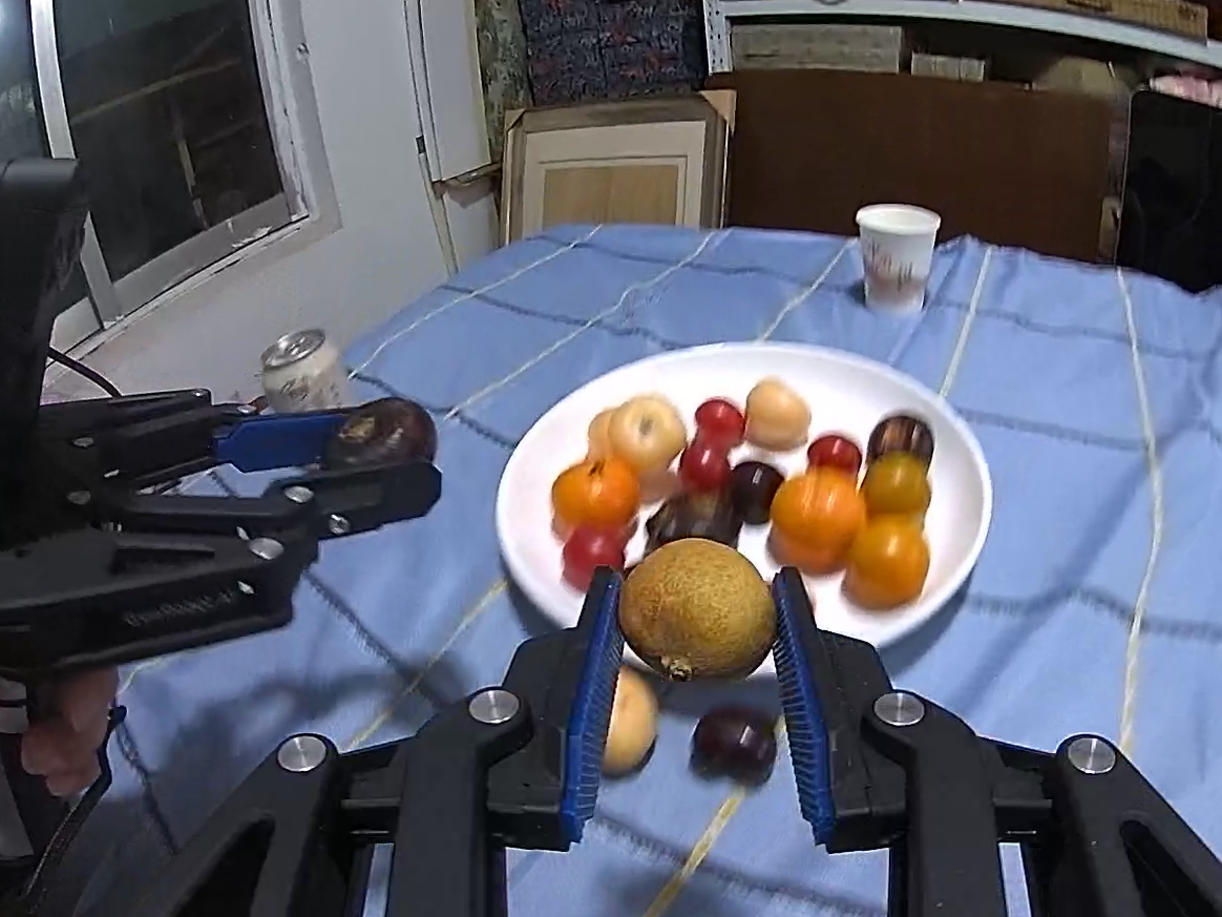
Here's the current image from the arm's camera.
To grab the paper cup, should the gripper move toward the left or right side of the image? -> Right.
Would it be a mistake to say the pale fruit at (630, 722) is farther from the camera than the round tan fruit at (693, 608)? -> No.
Viewing this photo upside down, on which side of the small dark fruit at (735, 743) does the flat dark brown fruit at (381, 433) appear: left or right? -> Right.
Would the paper cup get closer to the centre if the camera's view shifted left? -> No.
Camera's view: is rightward or leftward the way to push the small dark fruit at (735, 743) so it ends up touching the flat dark brown fruit at (381, 433)? -> Leftward.
